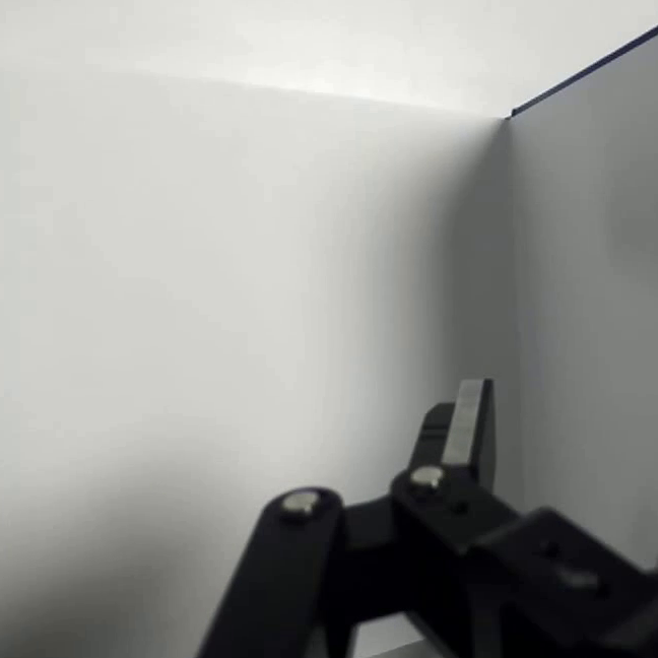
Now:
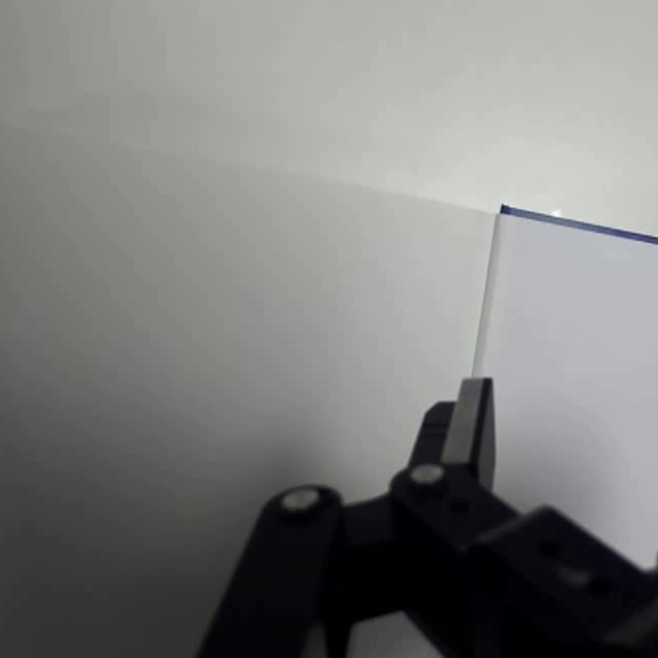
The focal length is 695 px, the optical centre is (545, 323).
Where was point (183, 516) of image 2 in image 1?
[291, 445]
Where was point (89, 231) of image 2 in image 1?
[130, 183]
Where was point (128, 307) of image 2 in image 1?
[190, 256]
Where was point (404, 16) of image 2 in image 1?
out of view
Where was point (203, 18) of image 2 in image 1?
out of view
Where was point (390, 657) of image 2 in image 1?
hidden
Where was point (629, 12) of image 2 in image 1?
out of view
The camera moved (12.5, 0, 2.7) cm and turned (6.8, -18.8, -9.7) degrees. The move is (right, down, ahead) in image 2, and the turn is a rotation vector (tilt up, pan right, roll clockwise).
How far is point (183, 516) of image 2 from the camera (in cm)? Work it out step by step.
In image 1: (291, 445)
Lens distortion: small
Corrected for the turn = (291, 445) rotated by (-6.8, 18.8, 9.7) degrees = (503, 497)
Shift in x = 503 - 183 = 320 px
Pixels from centre = 503 - 545 = -42 px
Depth = (focal length × move right - pixels from centre × move ahead) / shift = (695 × 12.5 - (-42) × 2.7) / 320 = (8687.5 - (-113.4)) / 320 = 8800.9 / 320 = 27.5 cm
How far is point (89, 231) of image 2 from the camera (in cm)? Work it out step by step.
In image 1: (130, 183)
Lens distortion: small
Corrected for the turn = (130, 183) rotated by (-6.8, 18.8, 9.7) degrees = (419, 238)
Shift in x = 419 - 89 = 330 px
Pixels from centre = 419 - 545 = -126 px
Depth = (focal length × move right - pixels from centre × move ahead) / shift = (695 × 12.5 - (-126) × 2.7) / 330 = (8687.5 - (-340.2)) / 330 = 9027.7 / 330 = 27.4 cm
